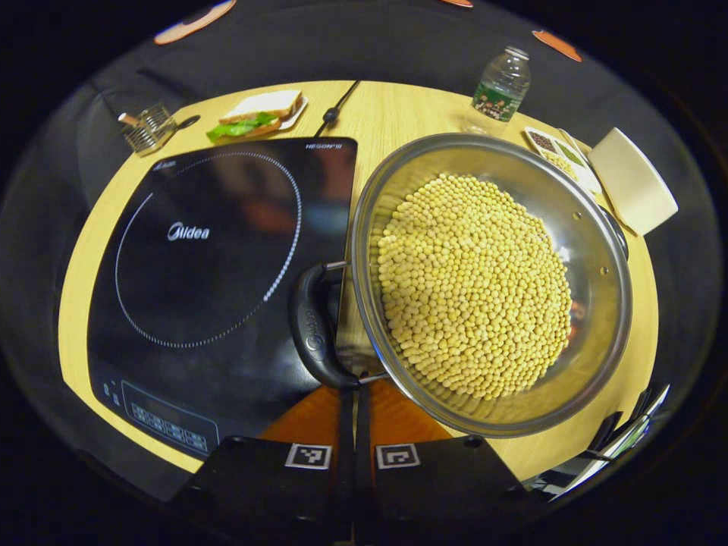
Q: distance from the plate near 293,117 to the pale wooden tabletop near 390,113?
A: About 12.6 cm.
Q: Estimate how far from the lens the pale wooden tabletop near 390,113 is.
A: About 25.8 cm.
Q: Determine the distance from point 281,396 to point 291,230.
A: About 11.6 cm.
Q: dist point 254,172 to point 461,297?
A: About 19.6 cm.
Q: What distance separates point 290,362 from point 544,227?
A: About 27.0 cm.
